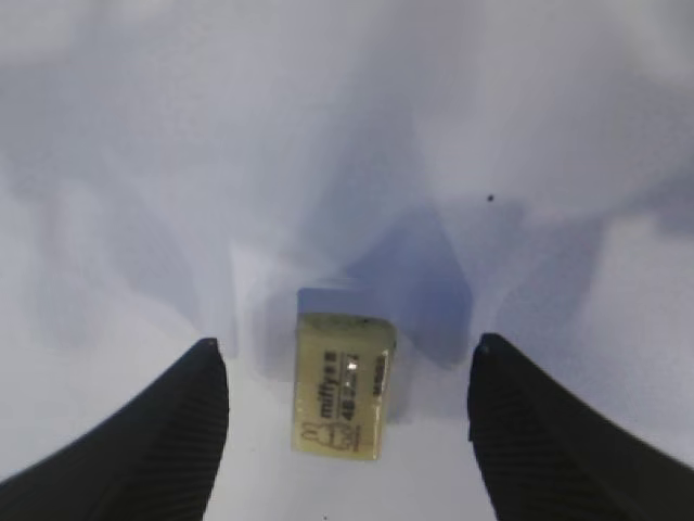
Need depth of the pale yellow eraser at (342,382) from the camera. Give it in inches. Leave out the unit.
4.7
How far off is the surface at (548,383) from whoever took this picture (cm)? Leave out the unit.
9.4
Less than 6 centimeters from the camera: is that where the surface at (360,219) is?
nope
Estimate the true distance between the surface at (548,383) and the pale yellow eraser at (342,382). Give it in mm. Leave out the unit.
44
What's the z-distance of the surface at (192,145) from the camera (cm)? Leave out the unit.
11.2
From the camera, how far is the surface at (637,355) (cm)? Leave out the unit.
12.2
